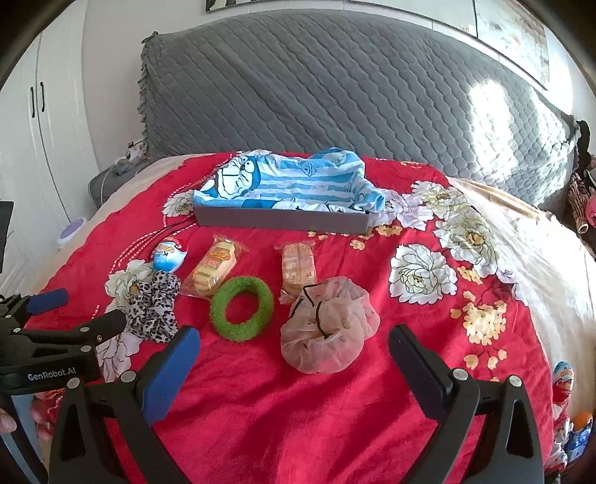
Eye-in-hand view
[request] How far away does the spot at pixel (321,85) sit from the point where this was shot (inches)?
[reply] 23.3 in
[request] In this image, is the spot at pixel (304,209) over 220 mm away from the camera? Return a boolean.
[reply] True
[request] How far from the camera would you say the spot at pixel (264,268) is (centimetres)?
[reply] 28.4 cm
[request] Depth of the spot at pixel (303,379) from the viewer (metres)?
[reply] 0.187 m
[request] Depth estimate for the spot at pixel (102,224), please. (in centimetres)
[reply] 36.9 cm
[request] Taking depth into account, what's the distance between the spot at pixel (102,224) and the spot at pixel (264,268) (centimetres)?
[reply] 40.6 cm
